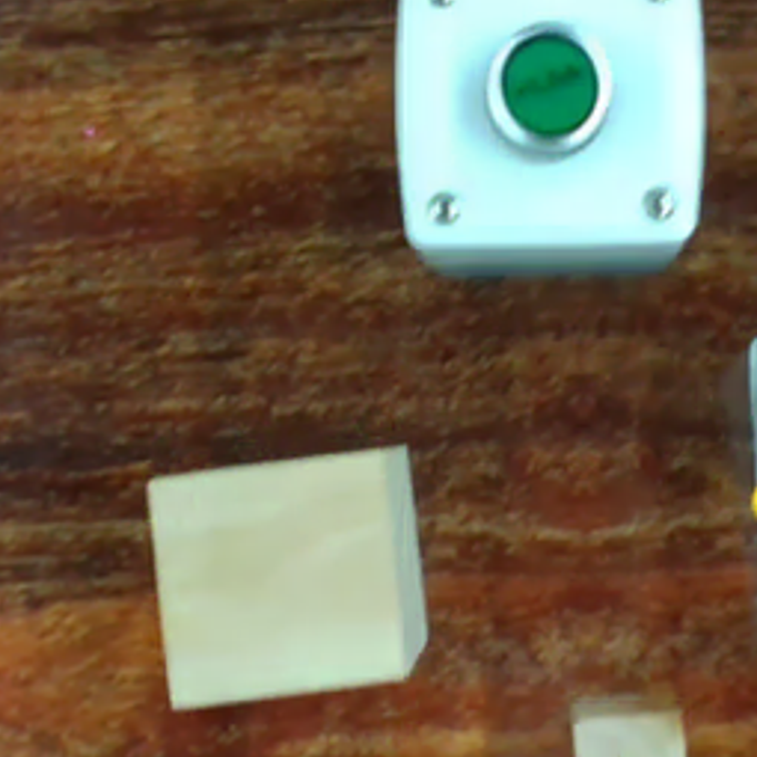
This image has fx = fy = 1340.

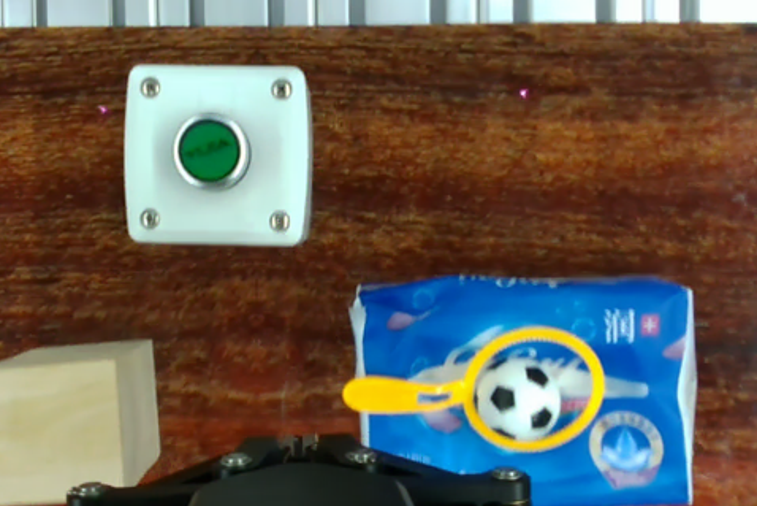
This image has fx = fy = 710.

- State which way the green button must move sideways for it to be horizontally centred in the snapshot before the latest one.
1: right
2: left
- 2
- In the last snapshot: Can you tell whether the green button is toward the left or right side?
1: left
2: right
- 1
